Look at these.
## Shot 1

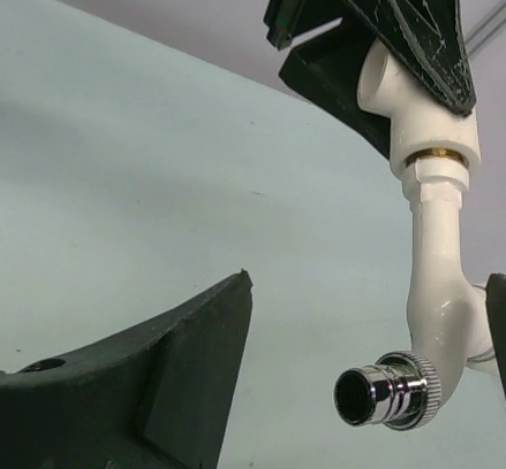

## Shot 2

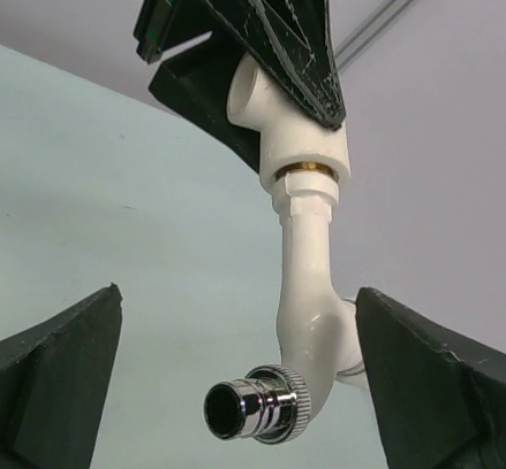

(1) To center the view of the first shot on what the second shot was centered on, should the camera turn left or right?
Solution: Right
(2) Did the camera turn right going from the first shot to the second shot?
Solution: Yes
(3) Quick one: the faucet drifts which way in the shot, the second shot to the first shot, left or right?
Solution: Right
